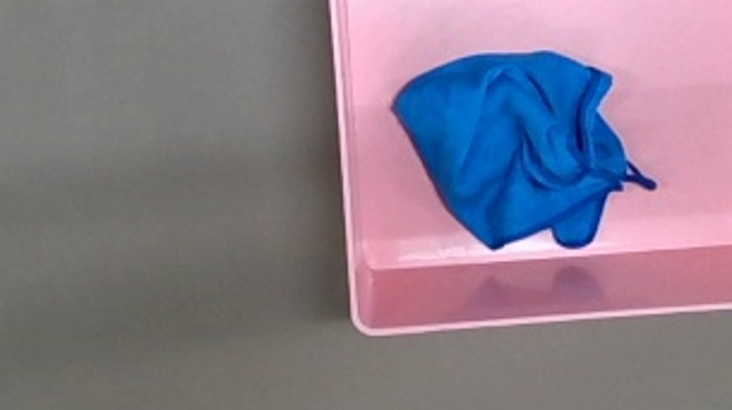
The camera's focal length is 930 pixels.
> would the fabric be more than 20 centimeters across
no
> Compute the norm of the vector from the fabric near (514,142) to the pink bin near (603,303). Answer in a sentence.
A straight line from the fabric to the pink bin would be 11.7 centimeters long.
